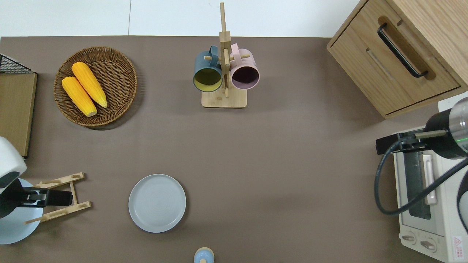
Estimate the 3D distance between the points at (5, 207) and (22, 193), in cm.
3.1
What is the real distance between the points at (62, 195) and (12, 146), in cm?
14.2
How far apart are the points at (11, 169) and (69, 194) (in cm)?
14.2
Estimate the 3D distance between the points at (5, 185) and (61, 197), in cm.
11.0
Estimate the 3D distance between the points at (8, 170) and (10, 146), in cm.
3.9
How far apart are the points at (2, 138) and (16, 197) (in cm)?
9.9
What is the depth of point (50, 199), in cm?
43.3
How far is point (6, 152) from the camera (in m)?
0.36
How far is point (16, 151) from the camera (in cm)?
36.7
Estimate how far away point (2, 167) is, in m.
0.35
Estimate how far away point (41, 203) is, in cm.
42.1
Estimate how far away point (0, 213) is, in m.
0.39
